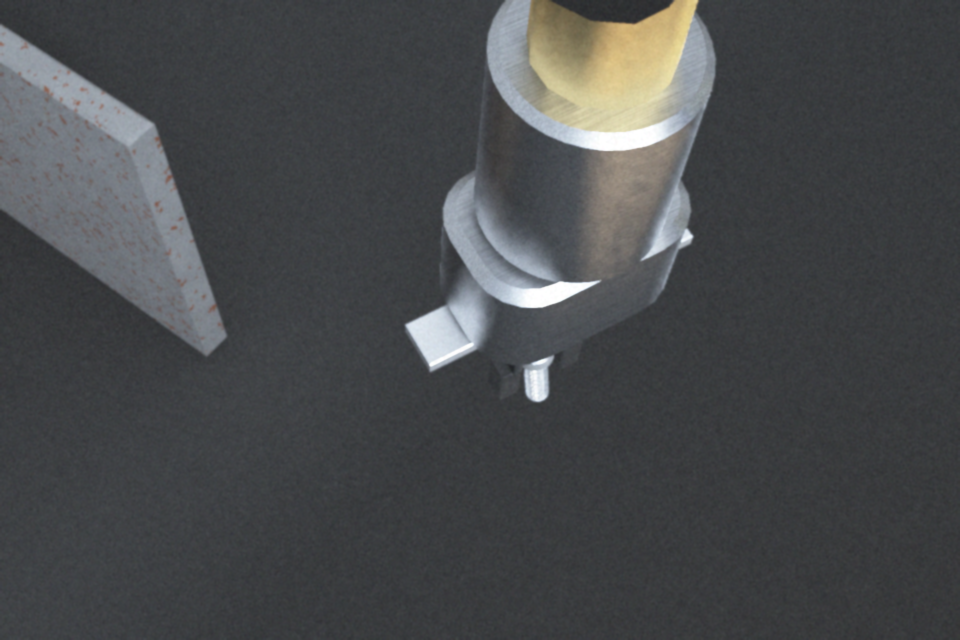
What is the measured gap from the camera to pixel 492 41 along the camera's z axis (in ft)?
1.145

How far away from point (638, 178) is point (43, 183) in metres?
1.276

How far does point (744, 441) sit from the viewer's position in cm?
151.1

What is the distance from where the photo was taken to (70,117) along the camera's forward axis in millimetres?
1289

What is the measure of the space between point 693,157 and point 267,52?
61.3cm

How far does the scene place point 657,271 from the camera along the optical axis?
43.2 centimetres

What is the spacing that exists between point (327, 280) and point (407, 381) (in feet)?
0.587

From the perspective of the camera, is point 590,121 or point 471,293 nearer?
point 590,121

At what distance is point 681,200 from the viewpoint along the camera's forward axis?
0.422 m

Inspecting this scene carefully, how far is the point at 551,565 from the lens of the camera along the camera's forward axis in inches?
56.45

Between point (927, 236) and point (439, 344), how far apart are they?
134.7cm

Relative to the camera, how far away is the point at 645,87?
1.095 ft

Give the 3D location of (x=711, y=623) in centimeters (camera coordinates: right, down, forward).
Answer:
(24.7, 32.3, 139.7)

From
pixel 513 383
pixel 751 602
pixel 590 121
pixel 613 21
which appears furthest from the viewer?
pixel 751 602

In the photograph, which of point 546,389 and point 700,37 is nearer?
point 700,37

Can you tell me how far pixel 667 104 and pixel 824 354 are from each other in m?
1.286

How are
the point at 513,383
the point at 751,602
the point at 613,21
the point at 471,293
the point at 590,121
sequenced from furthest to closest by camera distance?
1. the point at 751,602
2. the point at 513,383
3. the point at 471,293
4. the point at 590,121
5. the point at 613,21

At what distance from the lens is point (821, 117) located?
176.7cm

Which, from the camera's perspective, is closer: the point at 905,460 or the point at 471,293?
the point at 471,293

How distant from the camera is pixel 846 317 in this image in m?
1.598

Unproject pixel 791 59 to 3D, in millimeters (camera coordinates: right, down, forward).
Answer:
(433, -362, 1824)

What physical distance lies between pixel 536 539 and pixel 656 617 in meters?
0.155

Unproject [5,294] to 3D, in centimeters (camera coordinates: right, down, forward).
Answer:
(-59.1, -3.2, 163.3)
